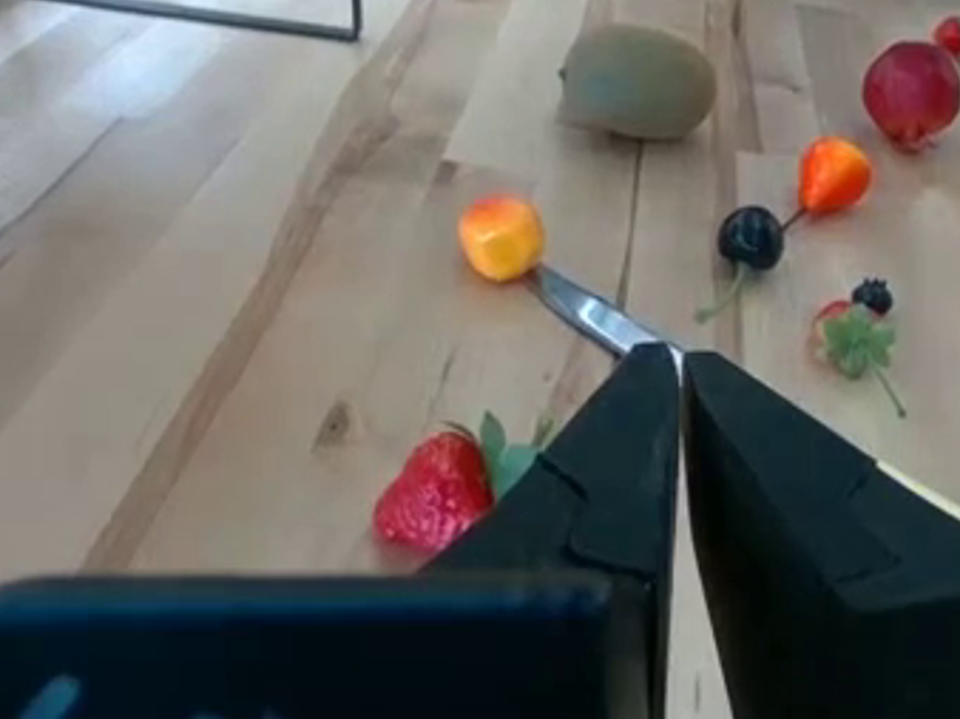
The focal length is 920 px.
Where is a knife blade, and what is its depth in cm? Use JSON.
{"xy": [592, 314], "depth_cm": 32.8}
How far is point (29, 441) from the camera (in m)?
0.262
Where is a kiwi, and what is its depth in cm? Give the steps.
Location: (634, 72)
Edge pixels: (563, 82), (714, 82)
Span in the image = 714 - 563 = 151 px
True span: about 7.0 cm
Depth = focal length * true span / span in the image = 920 * 7.0 / 151 = 42.6 cm
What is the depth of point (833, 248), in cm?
38.3
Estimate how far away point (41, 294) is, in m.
0.312
